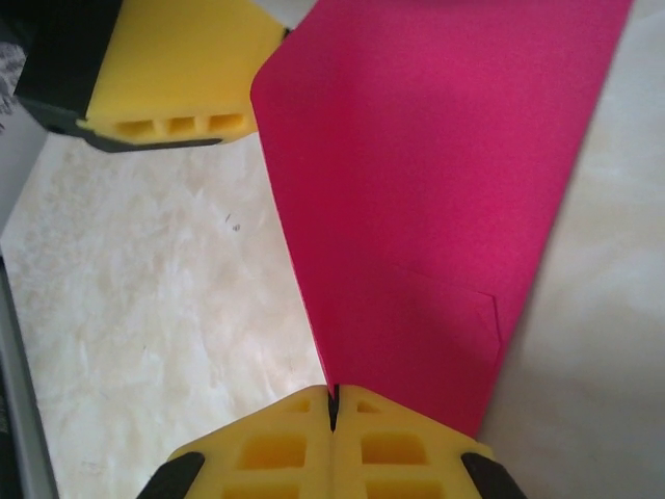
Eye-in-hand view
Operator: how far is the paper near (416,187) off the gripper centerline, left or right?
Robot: Right: 2.3cm
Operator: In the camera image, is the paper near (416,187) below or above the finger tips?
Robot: Above
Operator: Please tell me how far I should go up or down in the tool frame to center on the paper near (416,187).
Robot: Up: 3.9cm
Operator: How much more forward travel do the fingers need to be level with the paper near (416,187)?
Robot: Roughly 4.3cm
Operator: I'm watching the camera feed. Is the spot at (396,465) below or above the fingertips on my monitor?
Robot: Below
